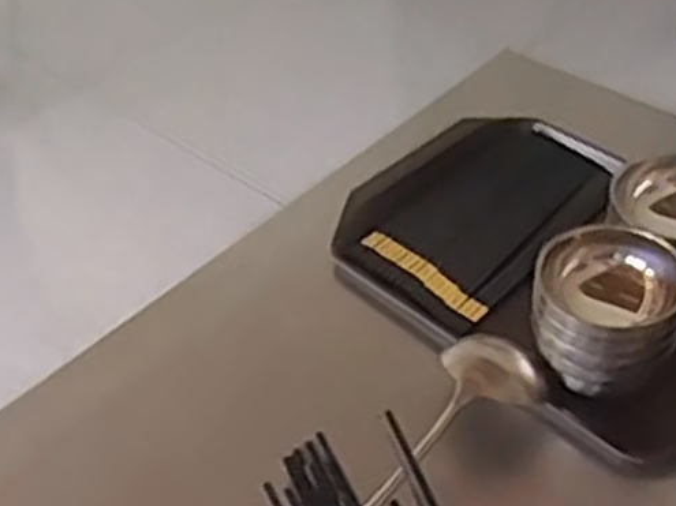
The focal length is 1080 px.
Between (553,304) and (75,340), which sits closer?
(553,304)

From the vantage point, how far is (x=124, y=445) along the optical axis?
1.016 meters

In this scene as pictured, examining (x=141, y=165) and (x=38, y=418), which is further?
(x=141, y=165)

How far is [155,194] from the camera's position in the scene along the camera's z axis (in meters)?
2.472

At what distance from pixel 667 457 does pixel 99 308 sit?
1.455 m

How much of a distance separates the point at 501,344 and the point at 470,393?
0.069 meters

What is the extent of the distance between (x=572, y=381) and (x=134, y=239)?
1.631m

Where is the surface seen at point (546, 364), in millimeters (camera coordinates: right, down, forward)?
(167, 89, 857)

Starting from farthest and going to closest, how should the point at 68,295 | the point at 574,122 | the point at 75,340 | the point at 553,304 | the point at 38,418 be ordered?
the point at 68,295, the point at 75,340, the point at 574,122, the point at 38,418, the point at 553,304

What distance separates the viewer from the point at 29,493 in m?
0.977

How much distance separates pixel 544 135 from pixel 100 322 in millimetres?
1254

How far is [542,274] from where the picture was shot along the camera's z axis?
83.9cm

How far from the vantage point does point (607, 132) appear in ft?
3.610

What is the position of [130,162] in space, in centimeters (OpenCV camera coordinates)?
(-50.6, -22.0, 264.6)

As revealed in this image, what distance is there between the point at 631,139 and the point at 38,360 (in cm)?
134.0

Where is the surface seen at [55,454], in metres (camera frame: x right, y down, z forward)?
(-0.259, 0.185, 0.995)

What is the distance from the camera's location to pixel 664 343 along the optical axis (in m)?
0.818

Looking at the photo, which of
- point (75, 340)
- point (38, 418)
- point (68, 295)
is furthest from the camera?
point (68, 295)

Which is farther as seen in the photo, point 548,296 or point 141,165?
point 141,165

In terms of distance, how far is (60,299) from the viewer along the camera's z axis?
2310 millimetres

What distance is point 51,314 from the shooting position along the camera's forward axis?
7.438 feet

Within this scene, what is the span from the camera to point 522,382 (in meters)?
0.852

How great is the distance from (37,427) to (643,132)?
66.4 centimetres
